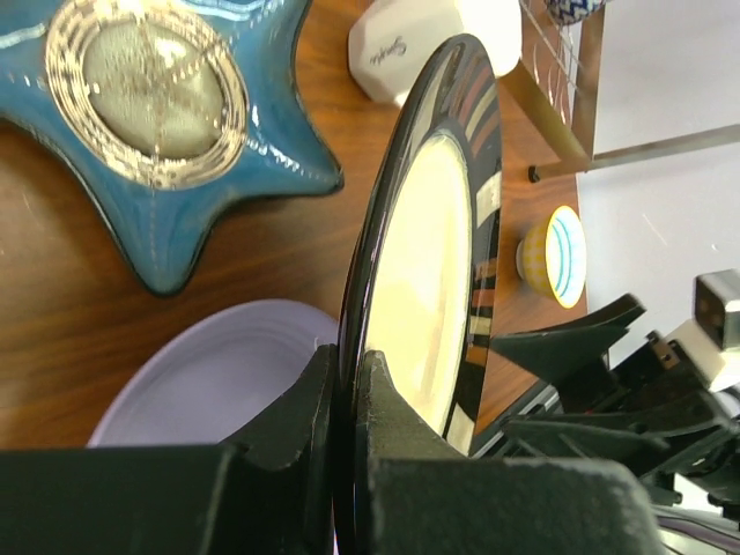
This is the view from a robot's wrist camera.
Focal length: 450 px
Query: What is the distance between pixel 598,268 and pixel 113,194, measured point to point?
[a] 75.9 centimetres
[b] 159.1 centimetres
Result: [a]
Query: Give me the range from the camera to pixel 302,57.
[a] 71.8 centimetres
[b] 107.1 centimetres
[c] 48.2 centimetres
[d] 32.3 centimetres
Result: [d]
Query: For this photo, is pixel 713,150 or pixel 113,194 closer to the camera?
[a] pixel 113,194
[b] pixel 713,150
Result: [a]
